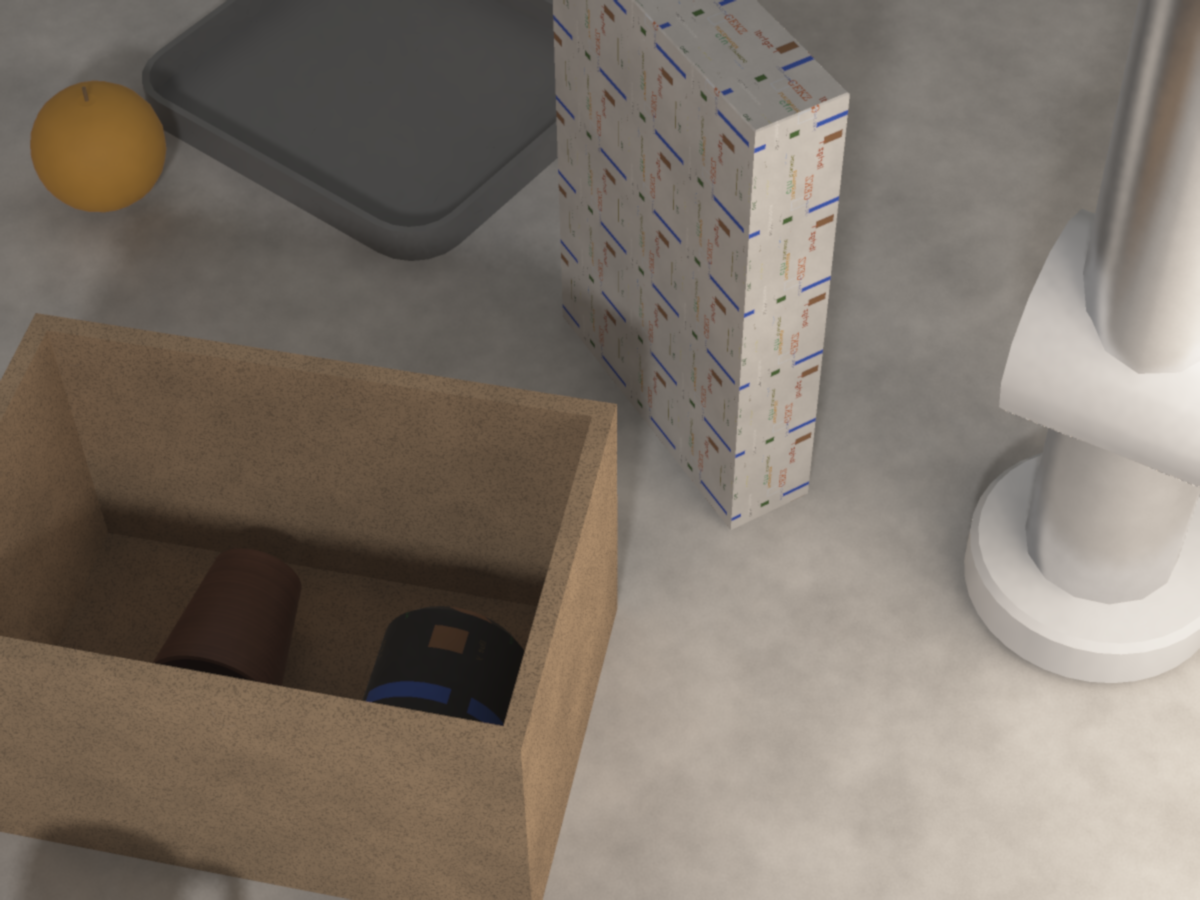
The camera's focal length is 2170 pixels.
Prompt: The tray located at <370, 108> is further than the box located at <701, 229> by how much, in centimetres?
Response: 35.6

Prompt: I need to know if the spot at <254, 19> is closer than 100 centimetres to the camera. Reply YES or NO.
Response: NO

Prompt: distance from camera to the spot at <296, 75>, in centimetres?
Response: 146.3

Prompt: Which is more close to camera, the spot at <1075, 274> or the spot at <355, 583>?
Response: spot at <1075, 274>

